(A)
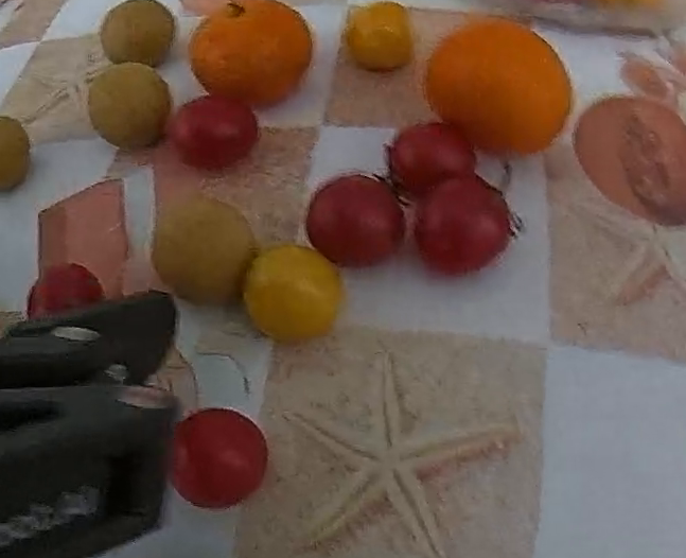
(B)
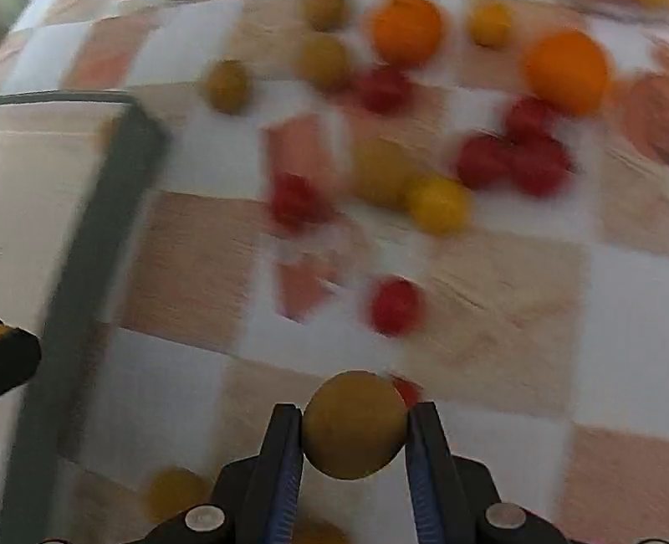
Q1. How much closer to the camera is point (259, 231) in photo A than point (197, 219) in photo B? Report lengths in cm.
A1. 5.2 cm

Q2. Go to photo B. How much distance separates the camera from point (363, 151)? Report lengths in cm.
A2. 19.2 cm

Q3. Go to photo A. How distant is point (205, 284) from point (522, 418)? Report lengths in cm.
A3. 7.7 cm

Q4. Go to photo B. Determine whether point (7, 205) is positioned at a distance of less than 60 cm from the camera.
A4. yes

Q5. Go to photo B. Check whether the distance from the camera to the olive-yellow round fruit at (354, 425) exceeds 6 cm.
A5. yes

